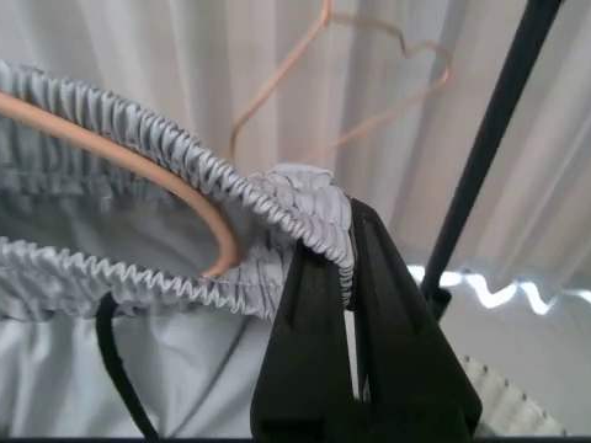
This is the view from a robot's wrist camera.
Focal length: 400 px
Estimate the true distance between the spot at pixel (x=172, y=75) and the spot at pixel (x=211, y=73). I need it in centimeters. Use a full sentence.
Measured point to point, the spot at pixel (x=172, y=75) and the spot at pixel (x=211, y=73) are 11.3 centimeters apart.
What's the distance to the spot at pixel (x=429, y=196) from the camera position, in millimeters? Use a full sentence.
Seen from the camera, the spot at pixel (x=429, y=196) lies at a depth of 1244 millimeters.
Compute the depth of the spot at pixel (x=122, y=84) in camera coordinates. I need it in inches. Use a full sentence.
The z-distance from the camera to the spot at pixel (x=122, y=84) is 45.0 inches.
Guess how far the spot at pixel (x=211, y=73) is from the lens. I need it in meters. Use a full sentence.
Measured from the camera, the spot at pixel (x=211, y=73) is 1.077 meters away.
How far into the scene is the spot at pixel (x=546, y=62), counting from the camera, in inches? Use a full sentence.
In this image, the depth of the spot at pixel (x=546, y=62) is roughly 36.0 inches.
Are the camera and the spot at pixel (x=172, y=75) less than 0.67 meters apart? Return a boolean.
False
